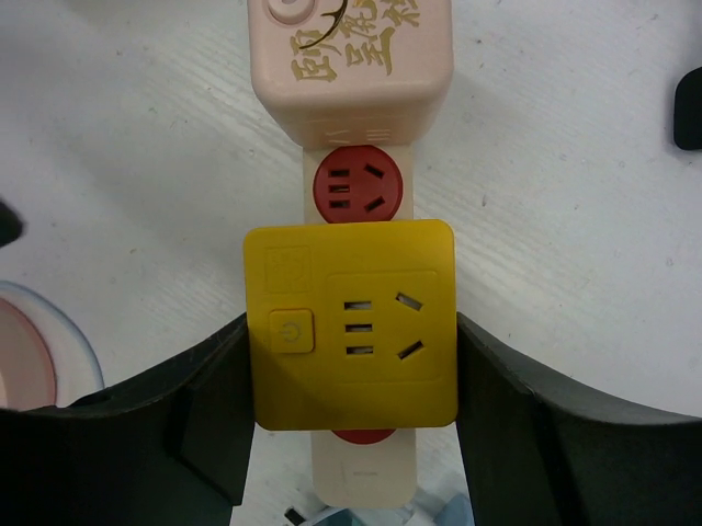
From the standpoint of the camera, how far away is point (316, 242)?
11.8cm

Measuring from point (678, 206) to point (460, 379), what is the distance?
14.9 cm

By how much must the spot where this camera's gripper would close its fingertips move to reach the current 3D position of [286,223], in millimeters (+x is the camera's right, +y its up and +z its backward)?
(-34, 41, -60)

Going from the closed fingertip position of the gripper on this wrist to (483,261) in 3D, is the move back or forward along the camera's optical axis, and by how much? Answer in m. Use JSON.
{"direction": "forward", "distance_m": 0.054}

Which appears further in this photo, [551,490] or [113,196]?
[113,196]

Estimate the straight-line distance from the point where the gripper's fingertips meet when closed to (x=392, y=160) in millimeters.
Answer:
65

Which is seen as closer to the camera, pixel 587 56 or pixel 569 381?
pixel 569 381

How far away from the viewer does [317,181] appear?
6.74 inches

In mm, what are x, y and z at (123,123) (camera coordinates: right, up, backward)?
(-117, 73, -212)

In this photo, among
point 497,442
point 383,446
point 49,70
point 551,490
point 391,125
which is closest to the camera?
point 551,490

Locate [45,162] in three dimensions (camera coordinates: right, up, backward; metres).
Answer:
(-0.160, 0.054, -0.216)

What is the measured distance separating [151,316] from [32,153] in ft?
0.337

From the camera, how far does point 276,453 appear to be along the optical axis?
217 millimetres

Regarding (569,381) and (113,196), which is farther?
(113,196)

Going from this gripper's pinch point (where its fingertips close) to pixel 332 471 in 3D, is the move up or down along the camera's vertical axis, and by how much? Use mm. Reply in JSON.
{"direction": "down", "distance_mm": 68}

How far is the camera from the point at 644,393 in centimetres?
20.2

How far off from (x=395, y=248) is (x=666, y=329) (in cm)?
16.0

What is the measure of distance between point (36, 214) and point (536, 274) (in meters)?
0.251

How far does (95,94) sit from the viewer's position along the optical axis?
21.2 cm

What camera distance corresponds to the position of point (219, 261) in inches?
8.38

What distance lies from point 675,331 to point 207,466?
0.688 feet

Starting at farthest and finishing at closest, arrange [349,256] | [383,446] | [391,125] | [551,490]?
[383,446] > [391,125] > [349,256] > [551,490]

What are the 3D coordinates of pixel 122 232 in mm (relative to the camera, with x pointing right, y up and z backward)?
(-120, 19, -216)

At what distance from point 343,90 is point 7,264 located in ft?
0.700

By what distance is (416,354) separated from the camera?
0.119 metres

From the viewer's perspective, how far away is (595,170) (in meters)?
0.197

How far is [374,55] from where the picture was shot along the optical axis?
11.2 centimetres
